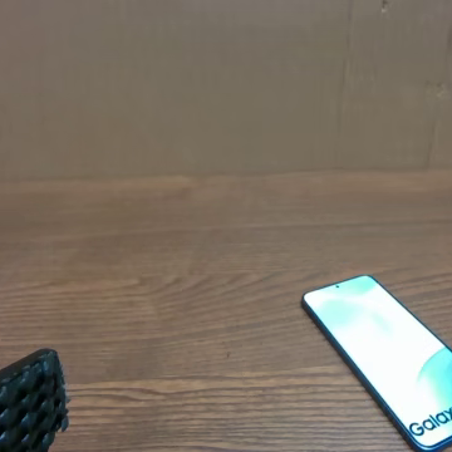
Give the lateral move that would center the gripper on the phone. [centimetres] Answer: 11.0 cm to the right.
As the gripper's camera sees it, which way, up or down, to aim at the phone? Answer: Down.
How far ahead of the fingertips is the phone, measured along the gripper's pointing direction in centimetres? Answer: 13.7 cm.
